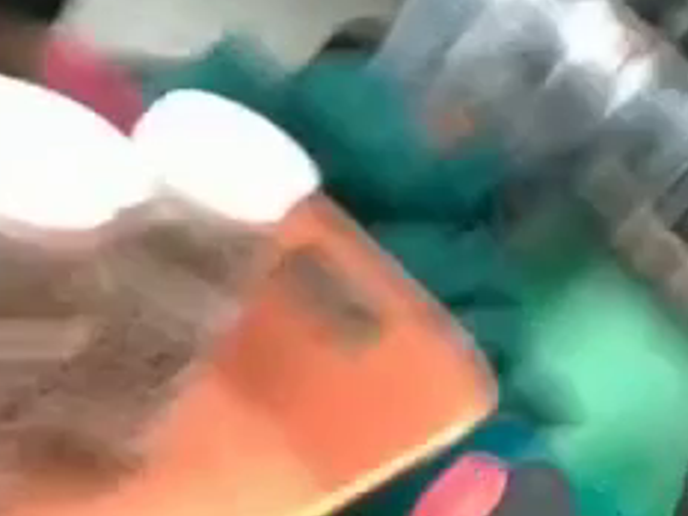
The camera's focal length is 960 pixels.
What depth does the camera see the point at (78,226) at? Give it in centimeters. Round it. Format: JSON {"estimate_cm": 22}
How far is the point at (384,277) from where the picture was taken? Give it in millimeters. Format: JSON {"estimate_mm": 339}
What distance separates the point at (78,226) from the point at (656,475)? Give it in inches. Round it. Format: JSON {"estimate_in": 17}
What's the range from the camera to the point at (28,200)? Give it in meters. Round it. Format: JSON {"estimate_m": 0.21}
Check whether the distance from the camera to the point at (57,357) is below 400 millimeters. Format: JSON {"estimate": true}
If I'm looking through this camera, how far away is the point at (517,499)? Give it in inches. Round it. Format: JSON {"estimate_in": 4}
